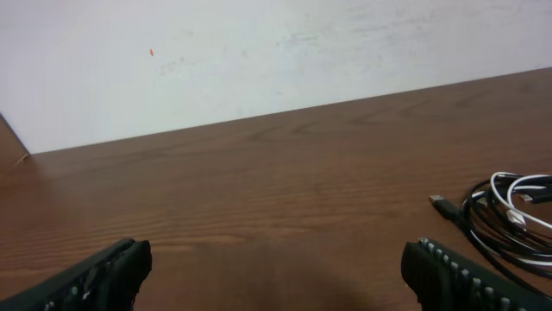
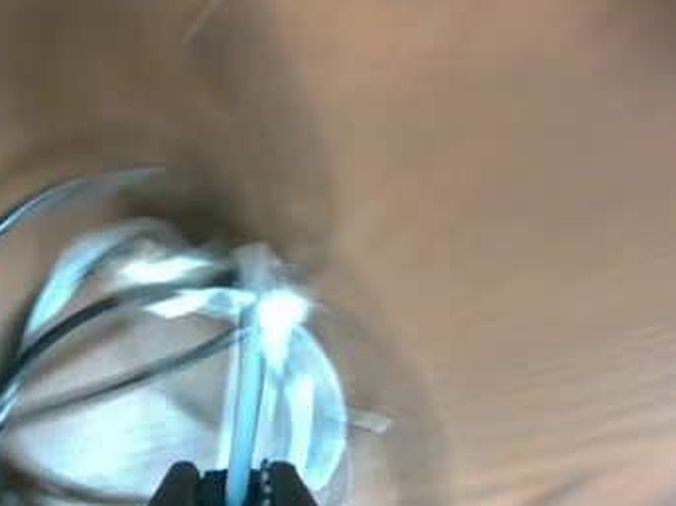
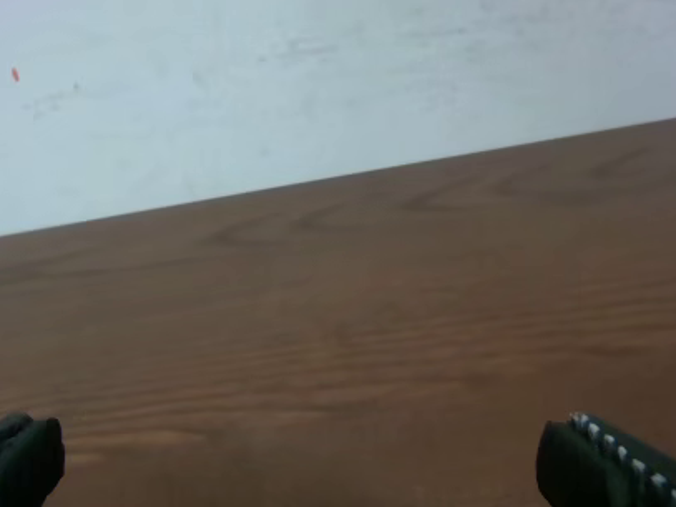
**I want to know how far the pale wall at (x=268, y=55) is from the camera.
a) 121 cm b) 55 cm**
b)

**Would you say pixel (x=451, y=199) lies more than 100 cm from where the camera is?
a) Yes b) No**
b)

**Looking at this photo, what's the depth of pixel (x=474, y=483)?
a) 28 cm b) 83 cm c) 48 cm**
a)

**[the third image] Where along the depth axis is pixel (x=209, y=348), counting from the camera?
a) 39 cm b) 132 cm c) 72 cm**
a)

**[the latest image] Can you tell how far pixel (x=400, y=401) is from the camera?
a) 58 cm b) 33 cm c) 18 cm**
b)

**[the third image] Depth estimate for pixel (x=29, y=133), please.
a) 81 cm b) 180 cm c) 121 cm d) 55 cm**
d)

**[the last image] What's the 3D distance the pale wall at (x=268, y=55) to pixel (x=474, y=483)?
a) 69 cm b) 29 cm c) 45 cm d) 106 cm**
c)

